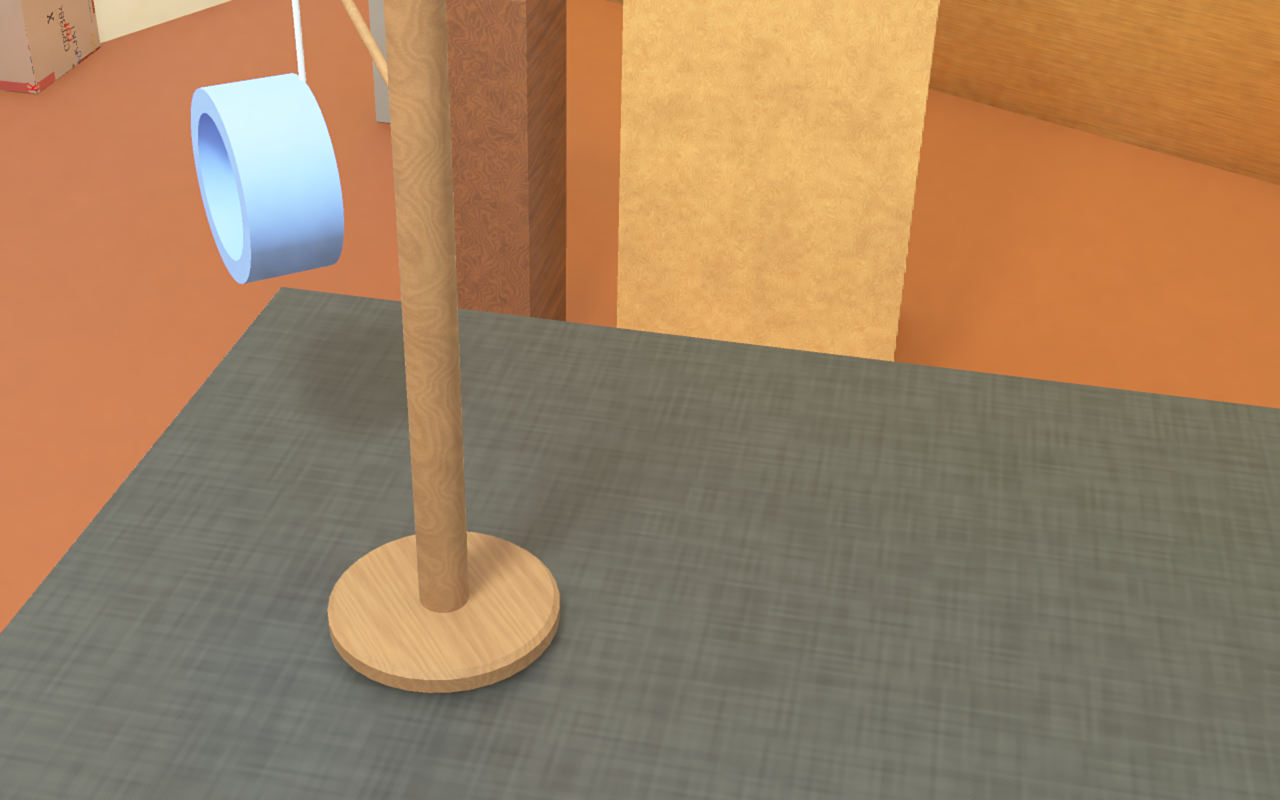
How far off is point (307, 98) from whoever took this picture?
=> Approximately 81.4cm
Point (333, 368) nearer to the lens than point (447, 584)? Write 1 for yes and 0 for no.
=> 0
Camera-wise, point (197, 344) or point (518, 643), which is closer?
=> Point (518, 643)
